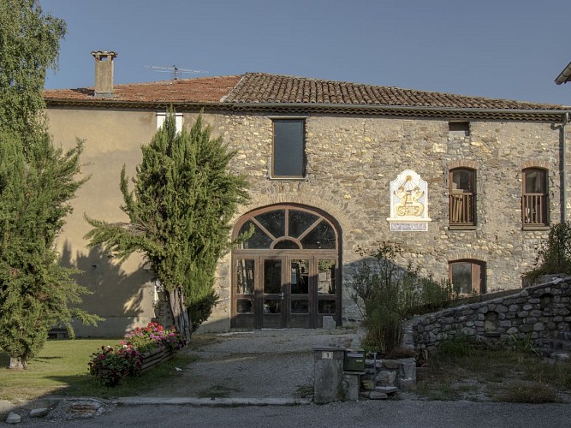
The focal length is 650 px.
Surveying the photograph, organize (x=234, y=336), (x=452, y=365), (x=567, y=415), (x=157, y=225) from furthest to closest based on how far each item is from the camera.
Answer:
(x=234, y=336)
(x=157, y=225)
(x=452, y=365)
(x=567, y=415)

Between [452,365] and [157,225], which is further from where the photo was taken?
[157,225]

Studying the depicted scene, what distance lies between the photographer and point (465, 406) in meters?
8.26

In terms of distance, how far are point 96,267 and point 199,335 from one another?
3.89 m

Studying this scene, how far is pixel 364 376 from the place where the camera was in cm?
898

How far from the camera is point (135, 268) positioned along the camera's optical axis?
18342 millimetres

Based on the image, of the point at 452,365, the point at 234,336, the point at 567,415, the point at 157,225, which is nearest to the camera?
the point at 567,415

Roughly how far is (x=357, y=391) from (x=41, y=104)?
11.8 meters

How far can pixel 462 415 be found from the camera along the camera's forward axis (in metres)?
7.85

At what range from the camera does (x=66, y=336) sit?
18.3 metres

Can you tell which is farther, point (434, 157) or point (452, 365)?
point (434, 157)

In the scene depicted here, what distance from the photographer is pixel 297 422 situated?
7802 mm

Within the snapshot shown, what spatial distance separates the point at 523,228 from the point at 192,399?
1269cm

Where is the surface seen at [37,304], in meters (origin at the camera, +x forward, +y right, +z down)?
(11.60, -4.47, 1.63)

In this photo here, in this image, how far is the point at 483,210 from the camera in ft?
61.0

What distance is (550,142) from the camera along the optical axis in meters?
18.8

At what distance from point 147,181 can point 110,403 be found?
5727 mm

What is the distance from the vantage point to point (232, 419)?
8011mm

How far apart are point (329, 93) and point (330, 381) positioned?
12.3 meters

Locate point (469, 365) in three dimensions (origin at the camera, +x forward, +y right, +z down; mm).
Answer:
(10837, 3081, 2544)

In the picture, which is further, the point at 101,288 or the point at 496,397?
the point at 101,288

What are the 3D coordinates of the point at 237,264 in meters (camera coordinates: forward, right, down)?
(18.52, -1.38, 1.44)

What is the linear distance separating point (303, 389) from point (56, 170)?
6.28 m
